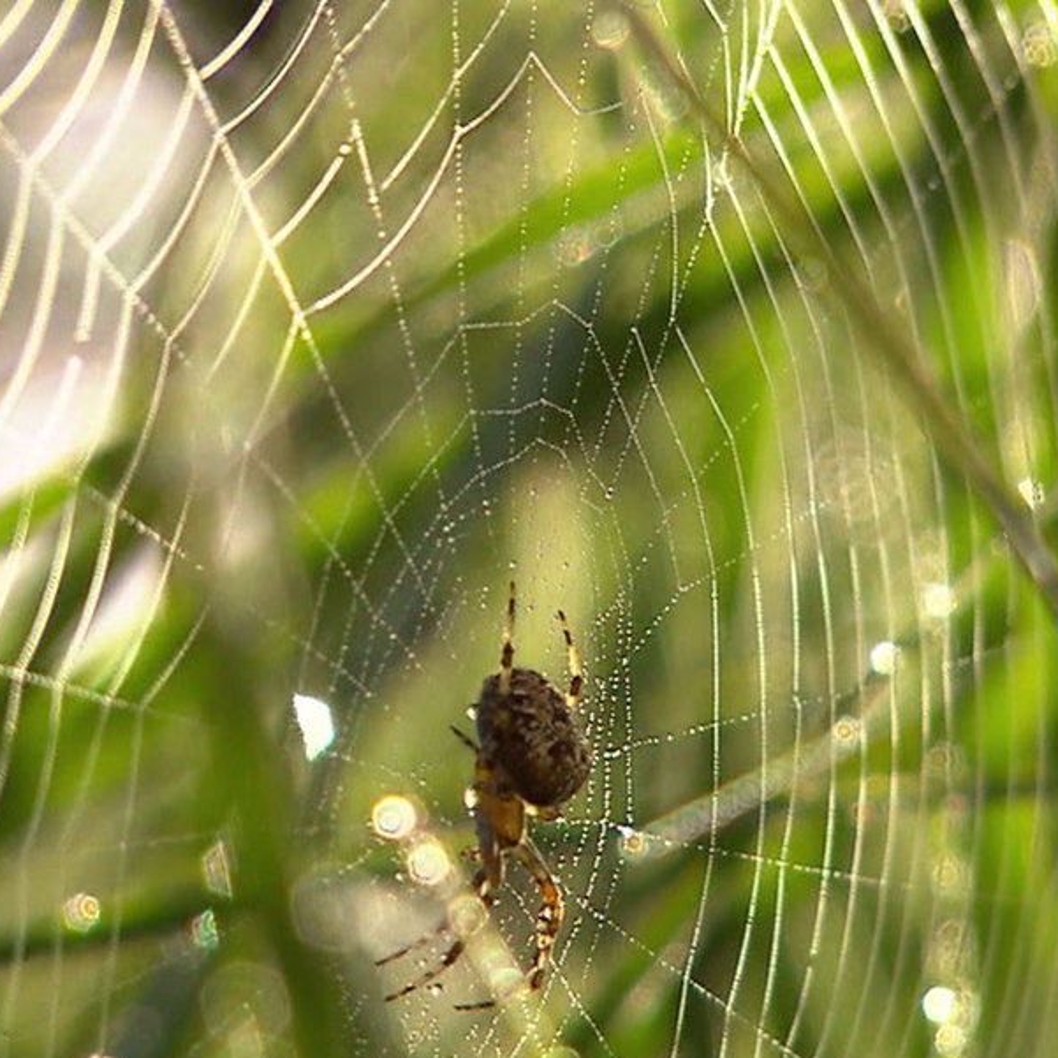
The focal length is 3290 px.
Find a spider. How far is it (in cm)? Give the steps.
Position in the image: (516, 793)
Edge pixels: (470, 1007), (558, 613)
Size in the image = sqrt((558 - 470)**2 + (1007 - 613)**2) = 404 px
Actual size ~ 2.6 cm
Distance from the camera = focal length * actual size / size in the image = 3290 * 2.6 / 404 = 21.2 cm
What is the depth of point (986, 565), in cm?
21.7
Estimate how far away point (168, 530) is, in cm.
16.8
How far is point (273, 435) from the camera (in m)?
0.18
